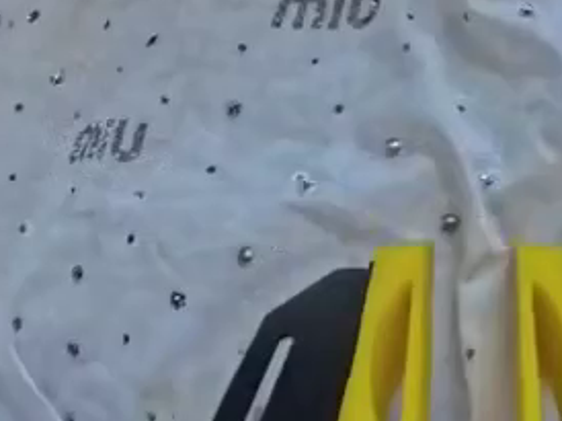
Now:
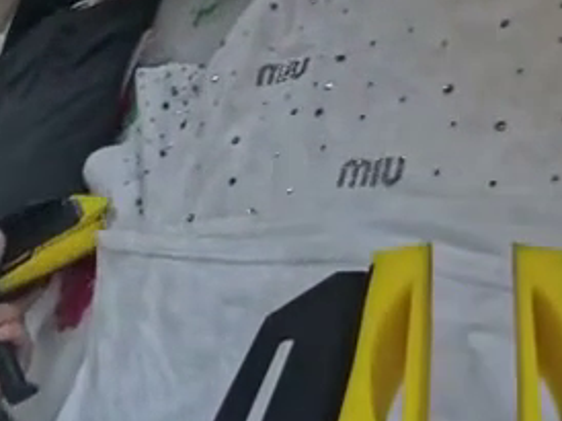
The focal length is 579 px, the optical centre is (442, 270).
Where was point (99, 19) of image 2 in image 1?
out of view
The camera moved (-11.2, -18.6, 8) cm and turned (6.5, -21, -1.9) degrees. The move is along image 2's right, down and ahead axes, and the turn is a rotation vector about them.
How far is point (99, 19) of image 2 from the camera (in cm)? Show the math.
In image 1: out of view, so can't triangulate
Depth by eye ≈ 58.3 cm
